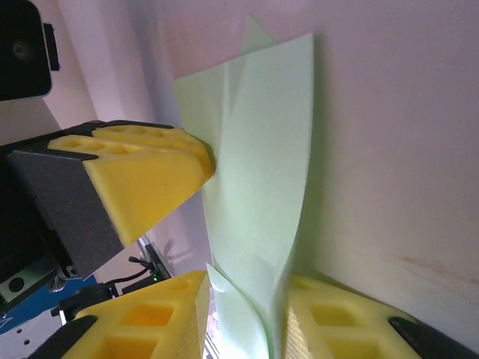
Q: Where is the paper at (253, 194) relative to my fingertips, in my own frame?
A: Right 4 mm / up 21 mm / forward 21 mm
